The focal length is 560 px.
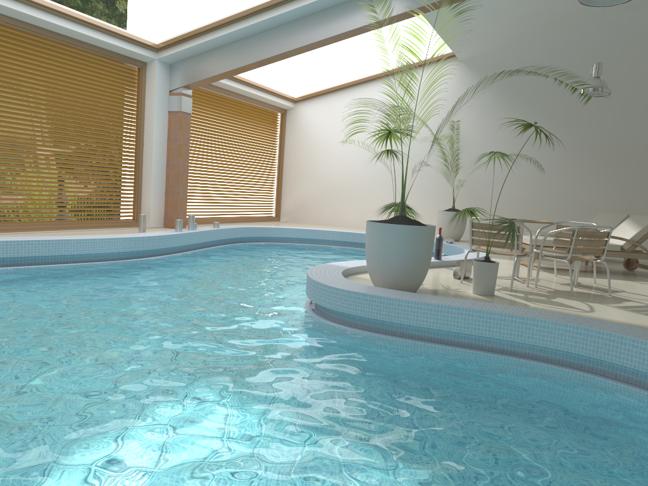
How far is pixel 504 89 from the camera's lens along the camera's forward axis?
41.8 feet

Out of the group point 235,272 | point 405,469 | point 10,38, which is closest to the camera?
point 405,469

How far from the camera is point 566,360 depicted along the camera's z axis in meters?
4.12

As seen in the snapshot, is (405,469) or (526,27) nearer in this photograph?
(405,469)

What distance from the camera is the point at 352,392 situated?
10.8 ft

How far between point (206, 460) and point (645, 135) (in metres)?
12.1

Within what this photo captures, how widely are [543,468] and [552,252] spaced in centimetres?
470

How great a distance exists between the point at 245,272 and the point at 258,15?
4.44 meters

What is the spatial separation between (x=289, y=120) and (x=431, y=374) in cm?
1220

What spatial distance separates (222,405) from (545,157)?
11.3 meters

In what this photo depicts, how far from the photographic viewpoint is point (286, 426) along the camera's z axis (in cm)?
274

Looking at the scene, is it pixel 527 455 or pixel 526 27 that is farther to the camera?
pixel 526 27

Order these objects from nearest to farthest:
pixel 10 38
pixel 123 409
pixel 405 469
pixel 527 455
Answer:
pixel 405 469
pixel 527 455
pixel 123 409
pixel 10 38

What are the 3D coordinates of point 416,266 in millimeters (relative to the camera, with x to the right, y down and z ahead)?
(844, 210, 5107)

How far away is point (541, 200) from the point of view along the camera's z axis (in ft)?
41.1

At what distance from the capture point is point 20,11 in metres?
7.68

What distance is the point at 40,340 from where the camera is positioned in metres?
3.87

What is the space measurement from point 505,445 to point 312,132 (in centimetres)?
1276

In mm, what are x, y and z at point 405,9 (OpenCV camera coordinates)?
(1240, -3565, 8556)

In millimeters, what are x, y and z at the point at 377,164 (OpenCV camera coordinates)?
(1342, -1978, 14088)

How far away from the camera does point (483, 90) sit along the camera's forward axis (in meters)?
12.9

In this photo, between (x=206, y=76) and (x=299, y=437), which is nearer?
(x=299, y=437)

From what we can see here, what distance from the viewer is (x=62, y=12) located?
26.7 feet
